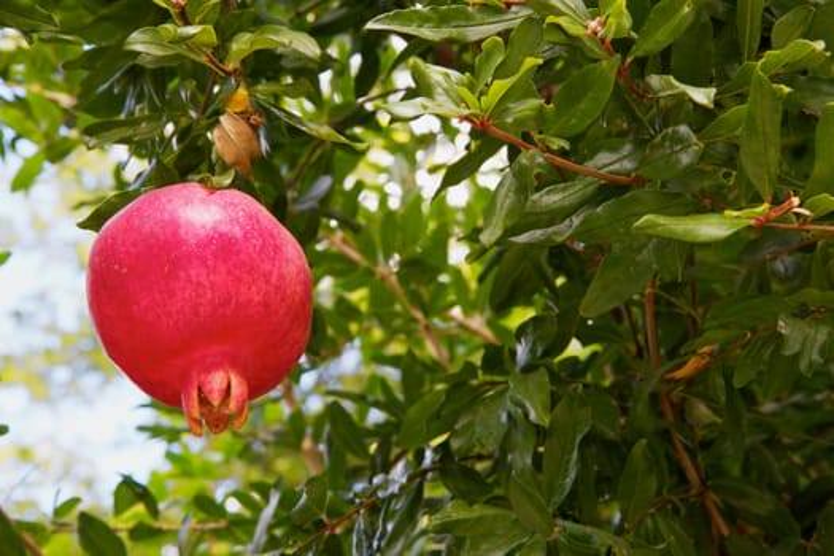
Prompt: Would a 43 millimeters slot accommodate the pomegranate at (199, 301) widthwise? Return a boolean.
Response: false

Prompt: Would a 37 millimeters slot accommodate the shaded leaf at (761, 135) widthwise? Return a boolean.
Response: true

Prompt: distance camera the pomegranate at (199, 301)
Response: 665 millimeters

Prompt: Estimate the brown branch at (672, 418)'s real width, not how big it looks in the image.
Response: 5 millimeters

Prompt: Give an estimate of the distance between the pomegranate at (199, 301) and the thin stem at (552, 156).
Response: 160 millimeters

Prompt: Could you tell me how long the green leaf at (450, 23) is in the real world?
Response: 69 millimeters

